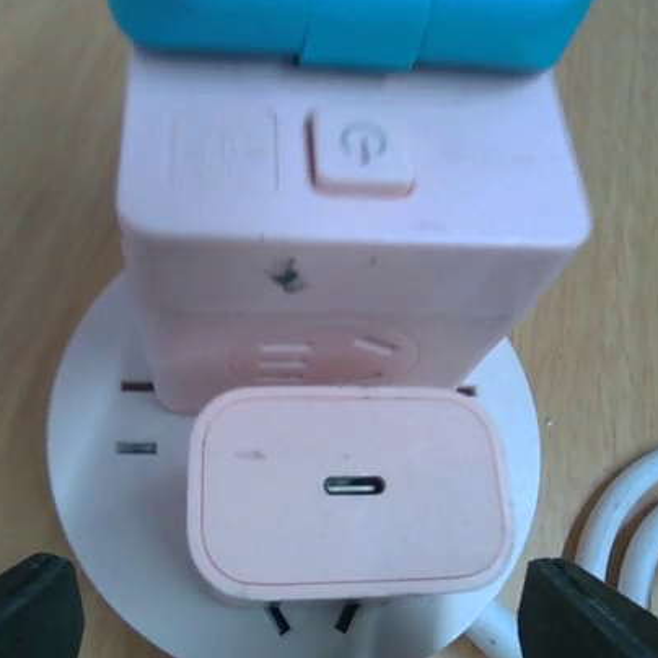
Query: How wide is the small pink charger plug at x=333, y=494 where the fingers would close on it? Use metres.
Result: Something like 0.027m.
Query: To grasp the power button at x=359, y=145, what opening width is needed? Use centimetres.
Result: My estimate is 1.2cm.
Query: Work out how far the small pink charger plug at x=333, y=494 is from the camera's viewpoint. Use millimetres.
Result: The depth is 81mm.
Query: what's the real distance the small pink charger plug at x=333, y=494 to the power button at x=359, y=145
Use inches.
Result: About 1.7in, straight-line.
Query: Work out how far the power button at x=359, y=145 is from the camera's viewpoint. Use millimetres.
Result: The depth is 77mm.
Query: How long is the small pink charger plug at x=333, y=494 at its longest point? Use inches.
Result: Around 1.6in, longest side.
